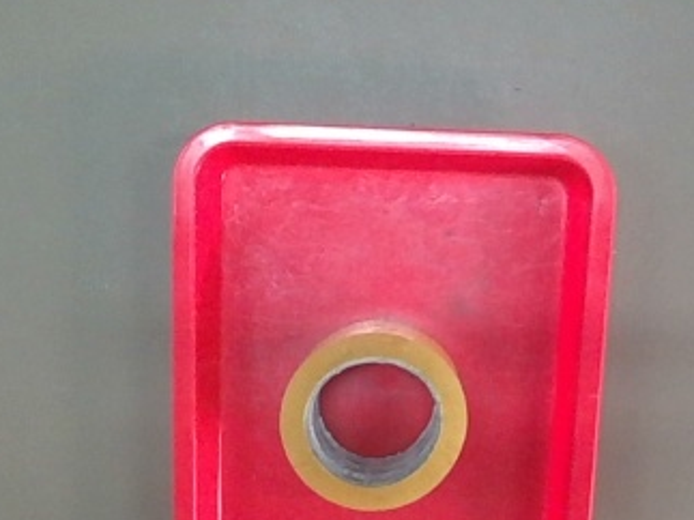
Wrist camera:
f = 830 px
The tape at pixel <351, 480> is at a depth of 508 mm.
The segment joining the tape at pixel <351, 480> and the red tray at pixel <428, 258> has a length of 146 mm.
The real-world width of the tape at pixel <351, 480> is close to 112 mm.
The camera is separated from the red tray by 529 mm.
